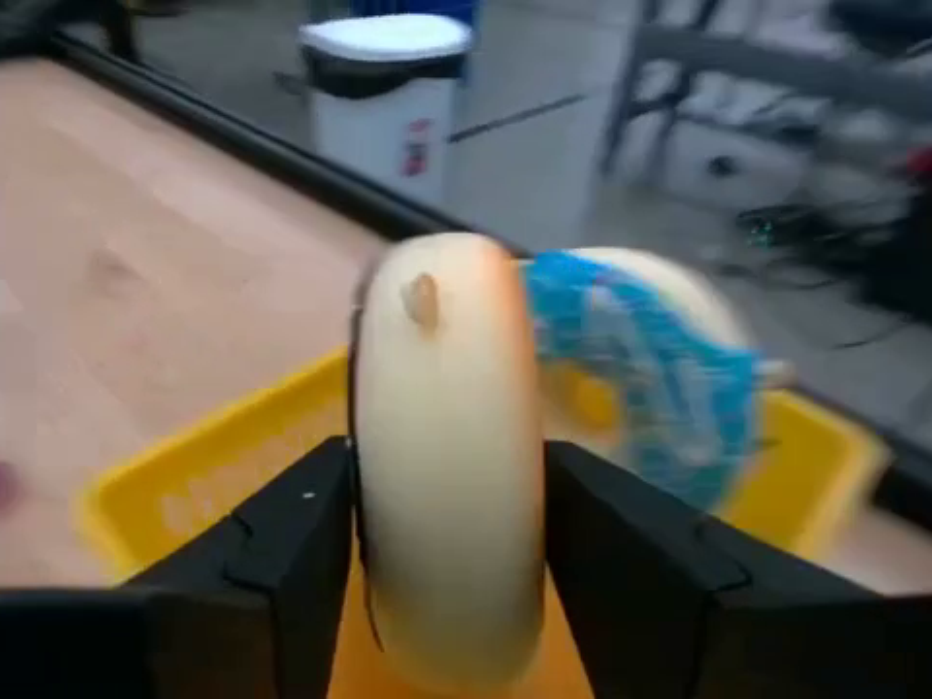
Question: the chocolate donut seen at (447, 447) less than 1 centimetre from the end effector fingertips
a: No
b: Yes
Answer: a

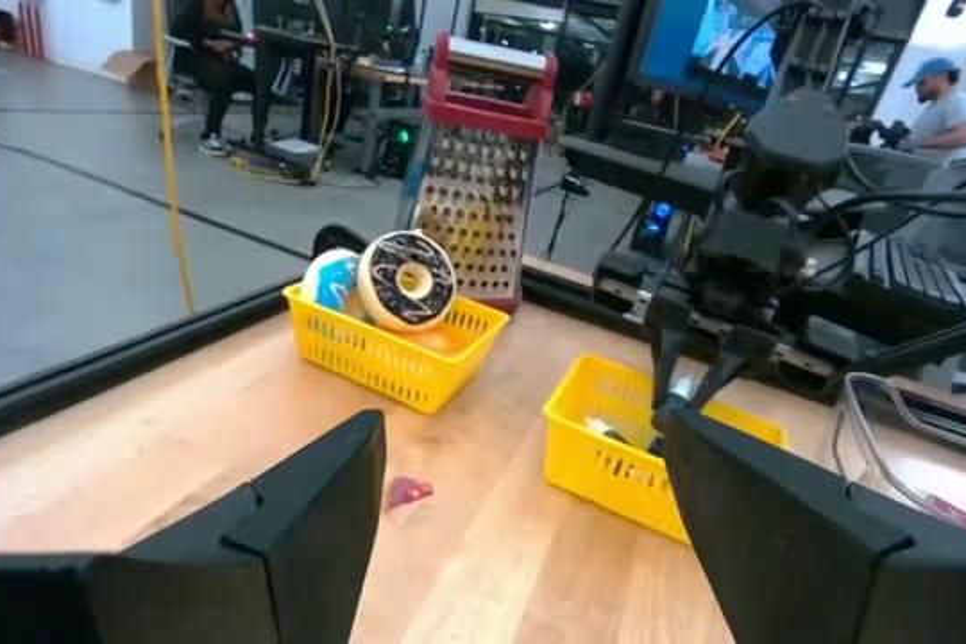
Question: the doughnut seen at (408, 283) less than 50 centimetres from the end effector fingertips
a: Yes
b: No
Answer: a

